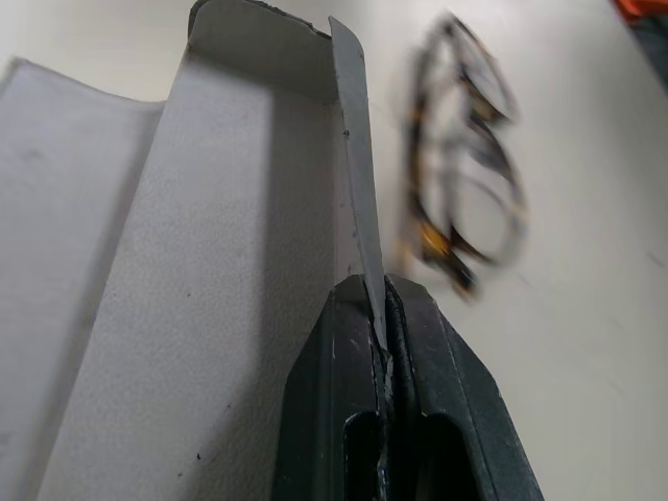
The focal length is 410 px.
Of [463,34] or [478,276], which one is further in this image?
[463,34]

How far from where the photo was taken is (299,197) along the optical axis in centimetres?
12.5

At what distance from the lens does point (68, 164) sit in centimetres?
13.0

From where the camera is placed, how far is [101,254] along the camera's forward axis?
0.362 ft

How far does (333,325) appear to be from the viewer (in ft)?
0.23

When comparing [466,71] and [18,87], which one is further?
[466,71]

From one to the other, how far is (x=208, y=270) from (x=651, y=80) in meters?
0.26

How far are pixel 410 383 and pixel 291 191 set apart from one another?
0.257 ft

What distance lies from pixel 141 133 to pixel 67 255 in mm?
52

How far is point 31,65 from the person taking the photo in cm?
15.1

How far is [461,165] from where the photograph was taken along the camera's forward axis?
171mm

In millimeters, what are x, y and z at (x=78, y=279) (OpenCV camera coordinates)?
(-66, 7, 106)

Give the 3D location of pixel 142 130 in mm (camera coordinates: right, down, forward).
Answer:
(-66, -42, 141)

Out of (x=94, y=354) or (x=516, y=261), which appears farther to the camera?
(x=516, y=261)

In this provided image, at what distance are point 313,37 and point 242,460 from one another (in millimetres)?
122

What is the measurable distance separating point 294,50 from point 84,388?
115mm

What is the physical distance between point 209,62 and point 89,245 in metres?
0.08

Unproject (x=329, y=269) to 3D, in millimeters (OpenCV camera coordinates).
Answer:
(-1, 5, 114)

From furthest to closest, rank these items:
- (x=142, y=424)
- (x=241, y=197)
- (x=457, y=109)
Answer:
1. (x=457, y=109)
2. (x=241, y=197)
3. (x=142, y=424)

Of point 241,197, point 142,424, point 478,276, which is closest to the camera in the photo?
point 142,424

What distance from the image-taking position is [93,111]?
14.4 centimetres

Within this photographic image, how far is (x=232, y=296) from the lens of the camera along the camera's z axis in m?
0.10

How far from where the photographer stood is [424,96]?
18.6cm
